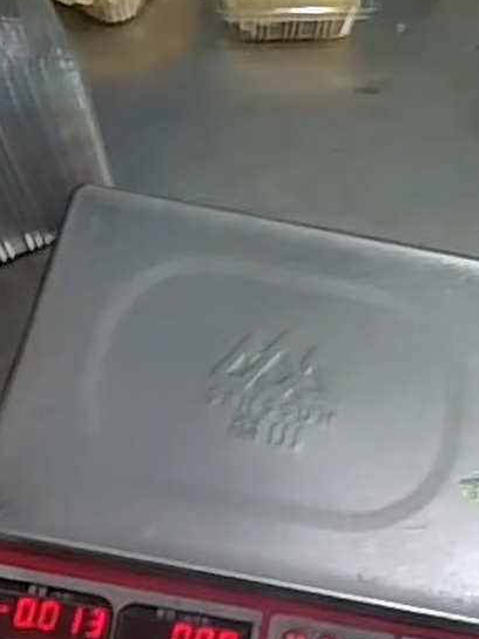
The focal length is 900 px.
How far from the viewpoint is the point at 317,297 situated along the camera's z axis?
21.26 inches

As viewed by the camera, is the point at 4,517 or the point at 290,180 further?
the point at 290,180

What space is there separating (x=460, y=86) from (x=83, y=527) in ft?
1.563

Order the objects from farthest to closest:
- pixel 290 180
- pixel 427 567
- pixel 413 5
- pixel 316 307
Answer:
1. pixel 413 5
2. pixel 290 180
3. pixel 316 307
4. pixel 427 567

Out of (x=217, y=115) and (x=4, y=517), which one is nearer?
(x=4, y=517)

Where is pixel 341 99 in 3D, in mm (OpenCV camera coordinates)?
(84, -182, 733)

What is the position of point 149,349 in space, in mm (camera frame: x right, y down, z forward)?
(-52, 17, 526)

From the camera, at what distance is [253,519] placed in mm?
487

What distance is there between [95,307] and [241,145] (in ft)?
0.779

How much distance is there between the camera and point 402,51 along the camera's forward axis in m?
0.752

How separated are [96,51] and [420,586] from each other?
1.663ft

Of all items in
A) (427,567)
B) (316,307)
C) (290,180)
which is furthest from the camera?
(290,180)

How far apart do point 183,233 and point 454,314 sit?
6.80 inches

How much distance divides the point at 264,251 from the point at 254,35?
27.1 cm

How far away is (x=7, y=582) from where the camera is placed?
50.8 centimetres

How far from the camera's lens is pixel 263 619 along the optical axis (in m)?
0.497

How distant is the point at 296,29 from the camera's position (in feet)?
2.402

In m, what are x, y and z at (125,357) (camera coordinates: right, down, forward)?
(-0.066, 0.022, 0.526)

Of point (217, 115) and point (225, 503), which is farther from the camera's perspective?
point (217, 115)

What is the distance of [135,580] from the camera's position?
50.0cm

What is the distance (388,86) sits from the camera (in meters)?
0.735

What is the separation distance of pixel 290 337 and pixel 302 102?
0.279 m

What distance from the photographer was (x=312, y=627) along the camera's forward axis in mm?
495
